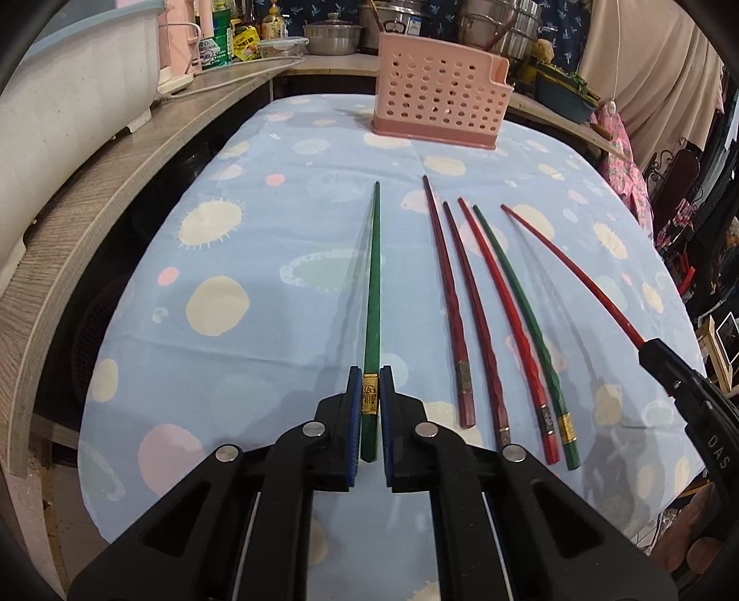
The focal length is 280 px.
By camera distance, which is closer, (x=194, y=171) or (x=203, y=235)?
(x=203, y=235)

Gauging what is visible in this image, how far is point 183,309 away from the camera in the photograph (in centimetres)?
16.7

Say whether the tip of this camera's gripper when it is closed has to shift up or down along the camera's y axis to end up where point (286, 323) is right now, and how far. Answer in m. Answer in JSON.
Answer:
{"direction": "up", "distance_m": 0.020}

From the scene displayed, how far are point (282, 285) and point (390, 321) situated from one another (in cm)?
7.6

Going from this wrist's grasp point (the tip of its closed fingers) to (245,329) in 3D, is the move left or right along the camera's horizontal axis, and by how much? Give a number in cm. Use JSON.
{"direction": "left", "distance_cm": 7.8}

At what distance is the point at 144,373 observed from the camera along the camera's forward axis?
0.137m

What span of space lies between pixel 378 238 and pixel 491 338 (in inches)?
4.31

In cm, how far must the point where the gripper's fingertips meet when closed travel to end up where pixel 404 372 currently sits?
3.5

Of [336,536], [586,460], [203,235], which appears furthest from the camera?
[203,235]

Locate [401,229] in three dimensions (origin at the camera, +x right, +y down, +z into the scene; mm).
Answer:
(25, -56, 224)

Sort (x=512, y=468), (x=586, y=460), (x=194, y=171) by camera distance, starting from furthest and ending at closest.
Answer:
(x=194, y=171) → (x=586, y=460) → (x=512, y=468)

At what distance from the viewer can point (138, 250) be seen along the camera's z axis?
0.419 metres

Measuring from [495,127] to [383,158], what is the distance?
0.190 meters

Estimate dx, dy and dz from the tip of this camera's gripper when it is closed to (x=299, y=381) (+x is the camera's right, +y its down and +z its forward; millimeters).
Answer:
(-40, 11, 20)

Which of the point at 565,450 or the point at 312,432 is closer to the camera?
the point at 312,432

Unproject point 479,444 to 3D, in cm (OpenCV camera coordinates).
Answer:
(6.2, 8.2, 13.7)

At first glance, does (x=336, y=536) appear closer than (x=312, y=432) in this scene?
No

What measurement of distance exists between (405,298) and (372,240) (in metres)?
0.053

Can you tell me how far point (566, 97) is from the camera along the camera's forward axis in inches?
21.01

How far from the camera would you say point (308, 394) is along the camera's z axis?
0.147 meters

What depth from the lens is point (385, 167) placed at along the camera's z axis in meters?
0.279

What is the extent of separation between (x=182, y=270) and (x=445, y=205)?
0.765 ft

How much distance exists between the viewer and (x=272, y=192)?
9.52 inches

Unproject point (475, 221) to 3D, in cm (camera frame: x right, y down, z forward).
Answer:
(9.6, -7.2, 24.1)

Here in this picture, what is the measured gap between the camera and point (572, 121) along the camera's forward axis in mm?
599

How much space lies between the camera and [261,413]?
13.8cm

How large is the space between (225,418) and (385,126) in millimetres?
366
